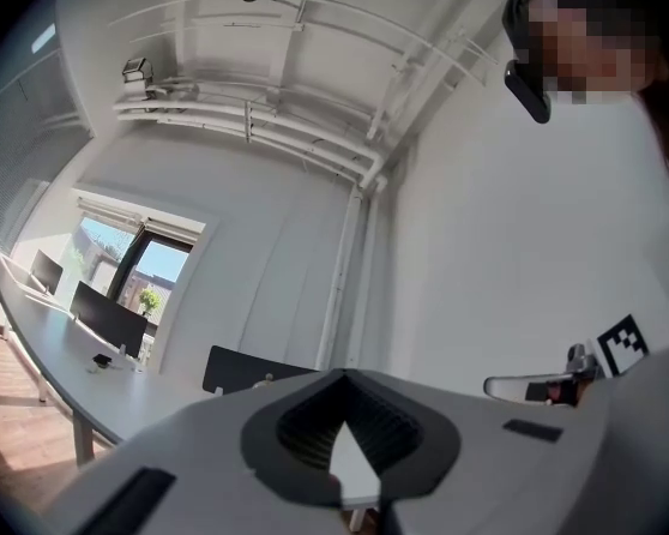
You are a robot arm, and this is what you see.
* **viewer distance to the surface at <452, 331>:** 75.7 cm
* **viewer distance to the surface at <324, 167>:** 170.4 cm
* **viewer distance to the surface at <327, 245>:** 148.8 cm
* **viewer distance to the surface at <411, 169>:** 175.1 cm
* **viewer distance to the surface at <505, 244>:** 61.9 cm
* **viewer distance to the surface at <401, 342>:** 109.1 cm
